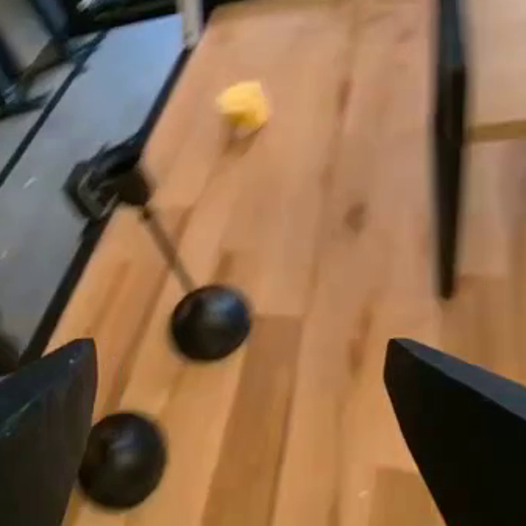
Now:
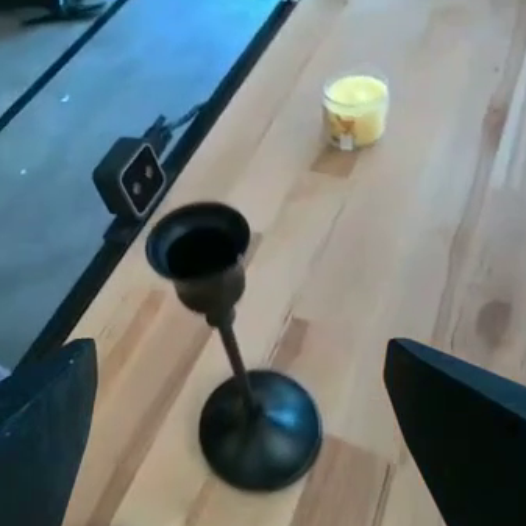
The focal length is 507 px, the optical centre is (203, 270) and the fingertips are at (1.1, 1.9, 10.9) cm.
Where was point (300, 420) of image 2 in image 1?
[235, 309]
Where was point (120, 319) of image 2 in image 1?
[100, 289]
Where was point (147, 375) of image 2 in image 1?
[127, 316]
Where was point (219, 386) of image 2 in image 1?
[178, 303]
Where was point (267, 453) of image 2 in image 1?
[217, 334]
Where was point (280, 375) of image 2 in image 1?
[218, 287]
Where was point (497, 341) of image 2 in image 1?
[358, 226]
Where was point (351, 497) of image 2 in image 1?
[277, 348]
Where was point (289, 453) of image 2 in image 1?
[231, 330]
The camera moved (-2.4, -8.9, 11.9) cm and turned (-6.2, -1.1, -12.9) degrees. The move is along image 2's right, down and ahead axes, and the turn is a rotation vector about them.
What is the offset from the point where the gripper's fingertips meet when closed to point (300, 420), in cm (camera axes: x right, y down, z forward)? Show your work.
Same point in image 1: (235, 309)
Lens distortion: small
With the camera's turn undone = (235, 309) rotated by (6.2, 1.1, 12.9) degrees = (241, 262)
Shift in y = 262 - 420 = -158 px
Pixels from centre = 262 - 270 = -8 px
Depth = (focal length * move down - pixels from centre * move ahead) / shift = (507 * (-8.9) - (-8) * 11.9) / (-158) = (-4512.3 - (-95.2)) / (-158) = -4417.1 / (-158) = 28.0 cm
Right of the camera = (x - centre x) * depth / focal length = (300 - 203) * 28.0 / 507 = 5.4 cm
Down from the camera = (y - centre y) * depth / focal length = (420 - 270) * 28.0 / 507 = 8.3 cm
From the fingertips = (right, down, depth) - fingertips = (5.4, 8.3, 28.0) - (1.1, 1.9, 10.9) = (4.3, 6.4, 17.1) cm
Between the fingers? no
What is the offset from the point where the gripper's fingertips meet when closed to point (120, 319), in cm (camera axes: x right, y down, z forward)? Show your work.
Same point in image 1: (100, 289)
Lens distortion: small
With the camera's turn undone = (100, 289) rotated by (6.2, 1.1, 12.9) degrees = (114, 212)
Shift in y = 212 - 319 = -107 px
Pixels from centre = 212 - 270 = -58 px
Depth = (focal length * move down - pixels from centre * move ahead) / shift = (507 * (-8.9) - (-58) * 11.9) / (-107) = (-4512.3 - (-690.2)) / (-107) = -3822.1 / (-107) = 35.7 cm
Right of the camera = (x - centre x) * depth / focal length = (120 - 203) * 35.7 / 507 = -5.8 cm
Down from the camera = (y - centre y) * depth / focal length = (319 - 270) * 35.7 / 507 = 3.5 cm
From the fingertips = (right, down, depth) - fingertips = (-5.8, 3.5, 35.7) - (1.1, 1.9, 10.9) = (-6.9, 1.6, 24.8) cm
Between the fingers? no
